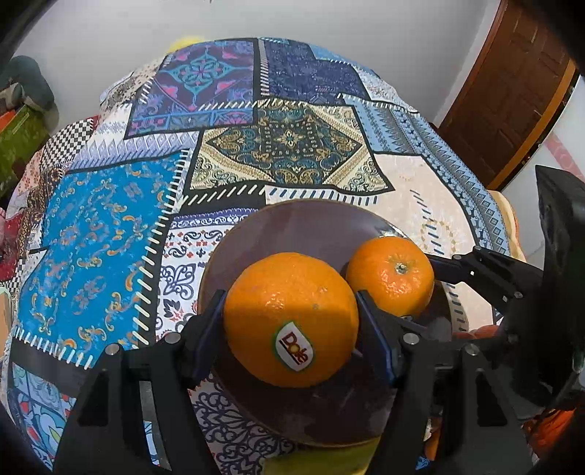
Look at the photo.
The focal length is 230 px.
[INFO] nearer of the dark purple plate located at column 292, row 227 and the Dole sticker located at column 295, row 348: the Dole sticker
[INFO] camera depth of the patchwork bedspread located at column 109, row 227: 16.5 cm
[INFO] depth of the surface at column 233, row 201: 19.8 cm
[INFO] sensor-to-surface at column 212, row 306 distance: 9.4 cm
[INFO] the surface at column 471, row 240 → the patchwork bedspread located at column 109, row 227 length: 40.1 cm
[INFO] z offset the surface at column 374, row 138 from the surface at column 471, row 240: 9.4 cm
